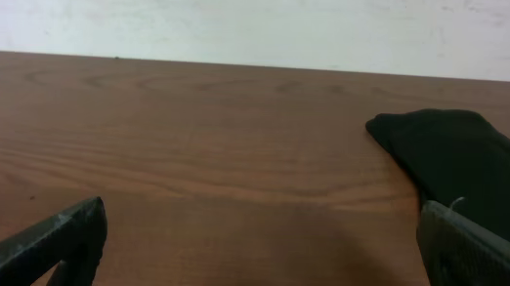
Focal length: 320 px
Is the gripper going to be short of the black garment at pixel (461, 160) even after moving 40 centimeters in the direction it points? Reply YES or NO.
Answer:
NO.
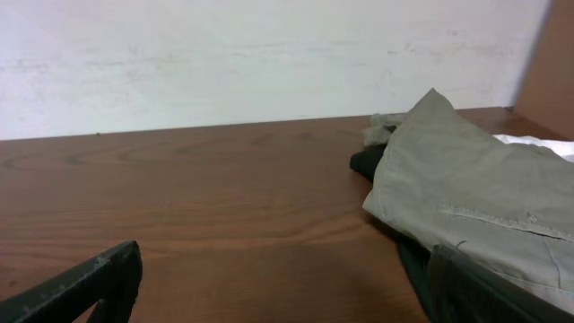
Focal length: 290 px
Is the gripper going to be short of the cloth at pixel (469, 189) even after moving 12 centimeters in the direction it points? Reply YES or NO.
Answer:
YES.
